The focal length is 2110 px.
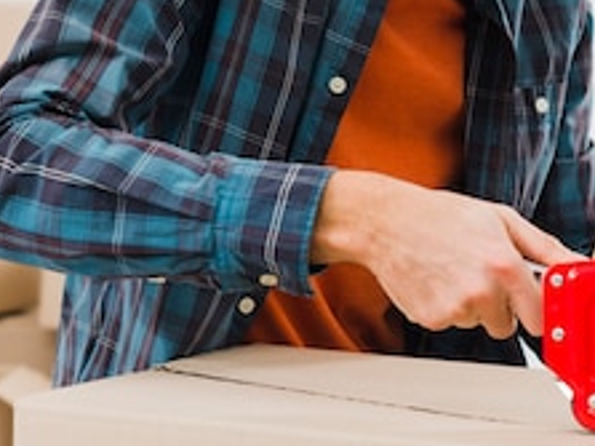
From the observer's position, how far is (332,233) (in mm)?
1117

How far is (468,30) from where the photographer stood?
1447 millimetres

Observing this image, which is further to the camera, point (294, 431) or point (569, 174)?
point (569, 174)

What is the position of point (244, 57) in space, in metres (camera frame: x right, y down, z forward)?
(-0.03, -0.10, 1.33)

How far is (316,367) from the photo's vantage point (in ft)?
3.95

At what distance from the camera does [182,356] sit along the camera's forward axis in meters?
1.31

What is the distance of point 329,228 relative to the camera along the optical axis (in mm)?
1117

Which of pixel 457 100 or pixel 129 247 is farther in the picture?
pixel 457 100

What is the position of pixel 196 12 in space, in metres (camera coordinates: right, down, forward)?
(-0.06, -0.13, 1.32)

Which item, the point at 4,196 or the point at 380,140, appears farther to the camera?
the point at 380,140

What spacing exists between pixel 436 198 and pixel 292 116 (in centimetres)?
28

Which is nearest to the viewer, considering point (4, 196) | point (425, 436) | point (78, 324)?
point (425, 436)

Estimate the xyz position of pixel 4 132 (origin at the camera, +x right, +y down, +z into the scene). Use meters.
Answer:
(-0.17, -0.05, 1.19)

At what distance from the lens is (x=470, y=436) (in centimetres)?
100

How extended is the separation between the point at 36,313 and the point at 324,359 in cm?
226

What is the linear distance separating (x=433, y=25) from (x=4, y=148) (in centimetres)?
37

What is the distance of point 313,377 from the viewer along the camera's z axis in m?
1.16

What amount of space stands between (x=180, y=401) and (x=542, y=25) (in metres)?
0.53

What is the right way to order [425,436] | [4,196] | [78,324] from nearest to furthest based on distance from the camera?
[425,436]
[4,196]
[78,324]

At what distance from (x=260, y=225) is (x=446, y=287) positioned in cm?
11

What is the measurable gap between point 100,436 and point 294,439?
101mm

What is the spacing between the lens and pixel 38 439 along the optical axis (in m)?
1.05

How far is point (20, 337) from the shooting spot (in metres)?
3.39
